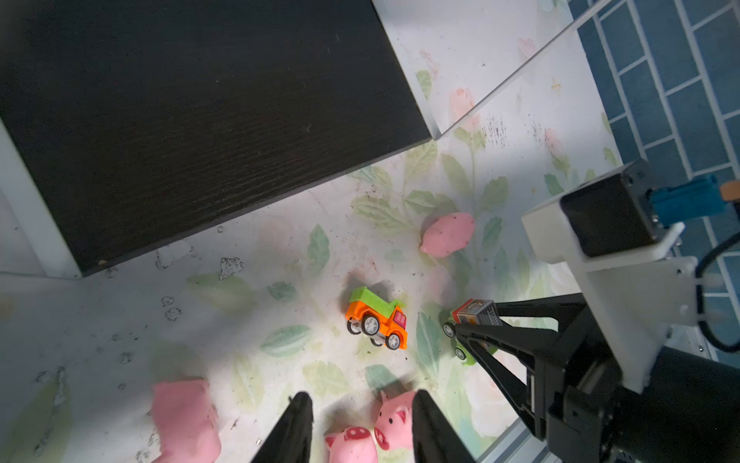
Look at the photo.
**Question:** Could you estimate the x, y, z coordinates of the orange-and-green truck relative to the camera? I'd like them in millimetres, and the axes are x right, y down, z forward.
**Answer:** (10, 49, 182)

